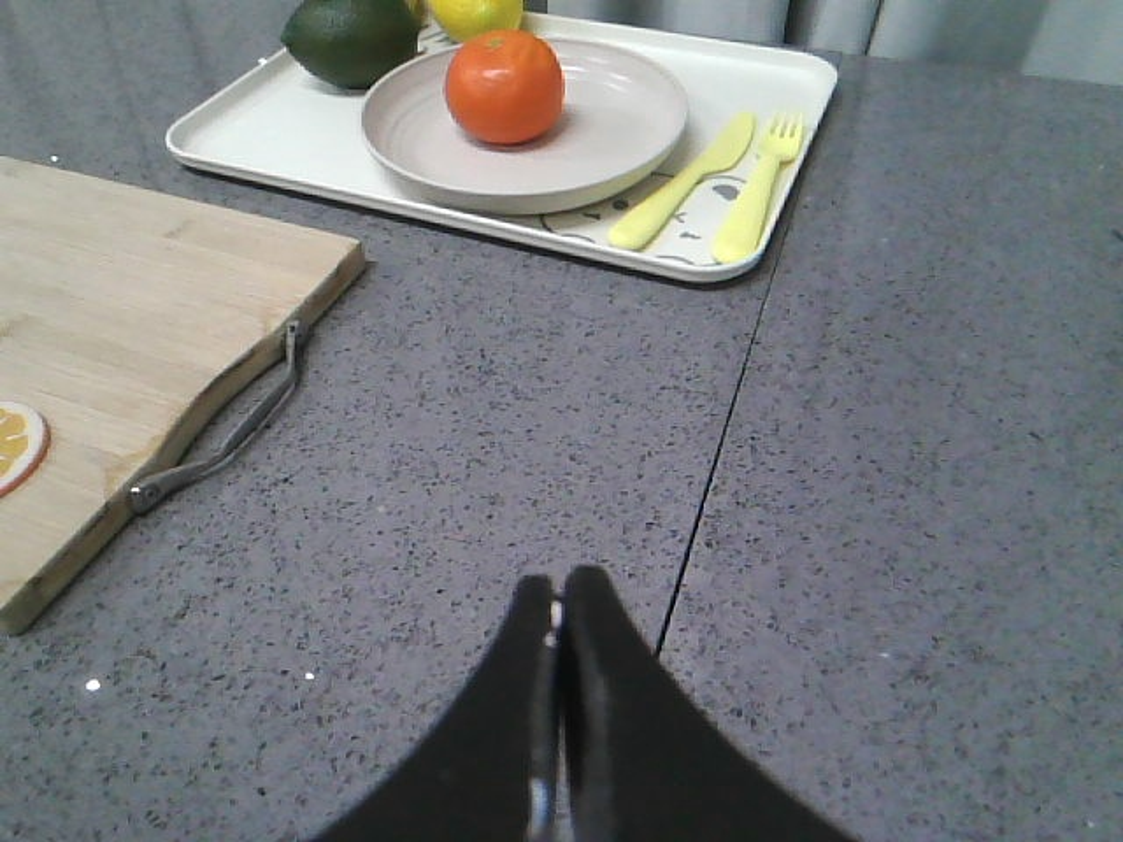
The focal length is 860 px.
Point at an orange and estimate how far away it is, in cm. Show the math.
Location: (504, 83)
Endpoints: (444, 87), (564, 87)
Apparent span = 564 - 444 = 120 px
Actual span ≈ 7.1 cm
Depth = focal length · actual span / apparent span = 860 · 7.1 / 120 = 50.9 cm
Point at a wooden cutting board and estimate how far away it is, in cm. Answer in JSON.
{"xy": [150, 302], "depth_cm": 42.1}
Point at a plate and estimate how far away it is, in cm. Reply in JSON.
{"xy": [625, 113], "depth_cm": 57.0}
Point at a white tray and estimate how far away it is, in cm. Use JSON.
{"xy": [278, 127], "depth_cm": 56.9}
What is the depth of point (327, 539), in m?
0.337
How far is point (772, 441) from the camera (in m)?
0.369
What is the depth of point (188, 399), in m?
0.372
